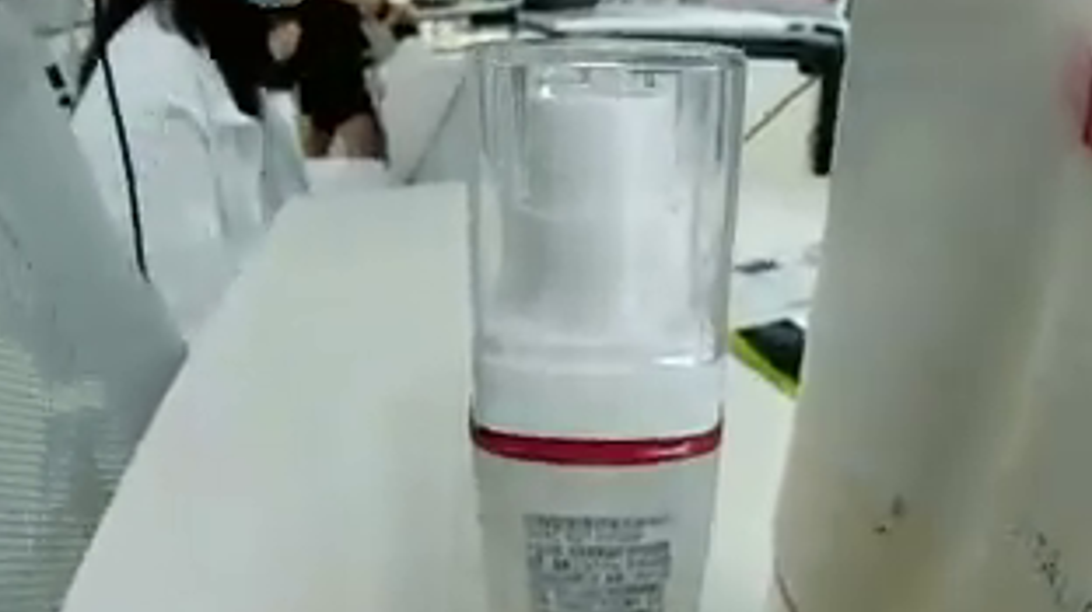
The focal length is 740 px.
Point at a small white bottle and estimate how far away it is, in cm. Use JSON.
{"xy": [610, 145], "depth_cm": 6.3}
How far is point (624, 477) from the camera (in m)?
0.074
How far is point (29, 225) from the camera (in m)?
0.209
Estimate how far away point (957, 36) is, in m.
0.073
